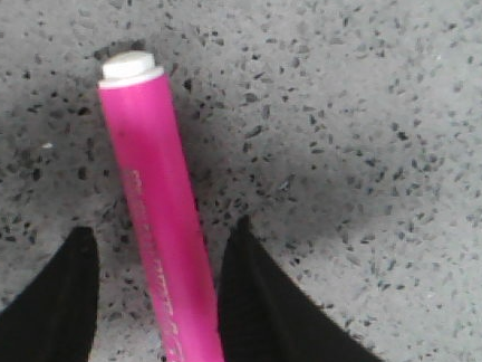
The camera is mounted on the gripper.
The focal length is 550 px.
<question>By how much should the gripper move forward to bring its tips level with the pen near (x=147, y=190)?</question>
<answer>Approx. 0.012 metres.</answer>
